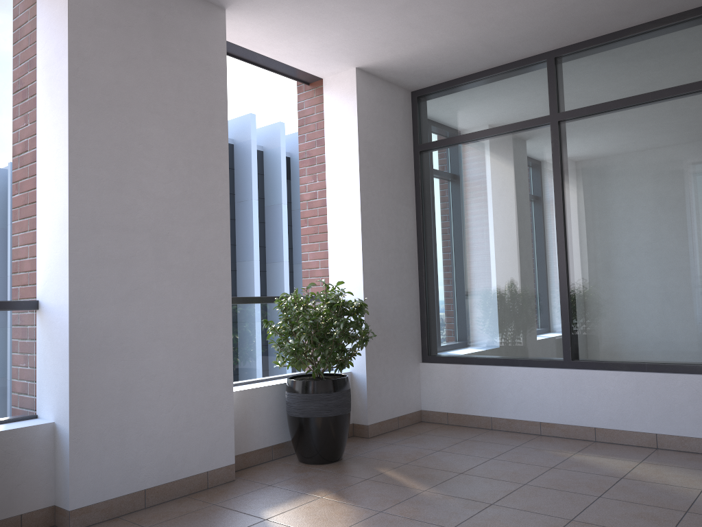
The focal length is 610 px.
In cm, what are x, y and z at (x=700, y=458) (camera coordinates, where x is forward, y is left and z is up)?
(379, -218, -121)

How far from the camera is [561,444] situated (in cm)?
424

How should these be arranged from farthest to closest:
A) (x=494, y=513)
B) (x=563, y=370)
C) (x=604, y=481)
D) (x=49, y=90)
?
(x=563, y=370) > (x=604, y=481) > (x=49, y=90) > (x=494, y=513)

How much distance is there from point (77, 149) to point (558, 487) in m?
3.07

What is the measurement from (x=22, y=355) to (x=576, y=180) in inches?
149

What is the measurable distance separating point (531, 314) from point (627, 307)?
2.31ft

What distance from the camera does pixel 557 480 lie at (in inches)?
135

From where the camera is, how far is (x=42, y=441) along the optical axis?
2943 mm

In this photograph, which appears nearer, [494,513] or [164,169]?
[494,513]

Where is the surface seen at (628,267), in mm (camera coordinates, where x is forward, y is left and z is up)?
(4252, -1944, -31)

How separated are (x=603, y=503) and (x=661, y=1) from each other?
3098mm

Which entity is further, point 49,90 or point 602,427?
point 602,427

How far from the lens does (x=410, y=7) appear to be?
153 inches

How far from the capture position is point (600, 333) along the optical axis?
4.36 m

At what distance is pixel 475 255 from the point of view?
5.01 m

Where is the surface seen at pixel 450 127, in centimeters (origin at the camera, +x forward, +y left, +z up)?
(520, -85, 116)

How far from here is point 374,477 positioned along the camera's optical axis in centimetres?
361

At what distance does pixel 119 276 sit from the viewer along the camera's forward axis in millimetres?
3148

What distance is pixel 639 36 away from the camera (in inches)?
167

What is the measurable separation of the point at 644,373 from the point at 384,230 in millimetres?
2170

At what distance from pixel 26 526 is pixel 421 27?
372 cm

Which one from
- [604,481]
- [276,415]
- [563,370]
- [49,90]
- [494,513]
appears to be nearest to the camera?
[494,513]

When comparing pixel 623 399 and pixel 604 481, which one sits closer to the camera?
pixel 604 481
